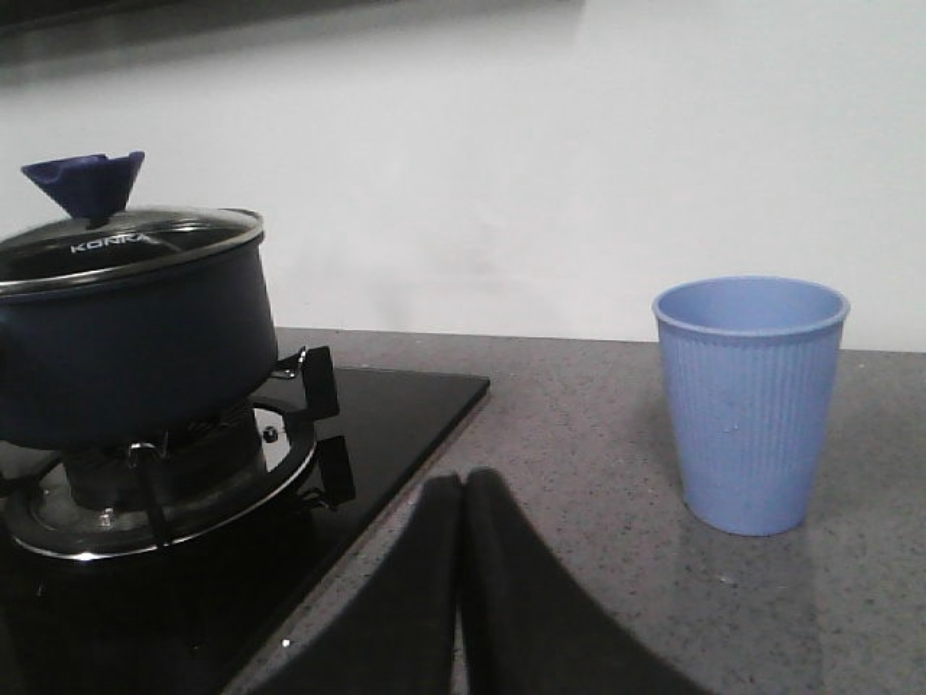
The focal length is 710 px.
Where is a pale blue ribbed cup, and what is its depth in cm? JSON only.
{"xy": [747, 343], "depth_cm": 28.7}
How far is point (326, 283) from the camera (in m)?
0.692
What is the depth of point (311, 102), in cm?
63.1
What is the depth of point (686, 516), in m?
0.352
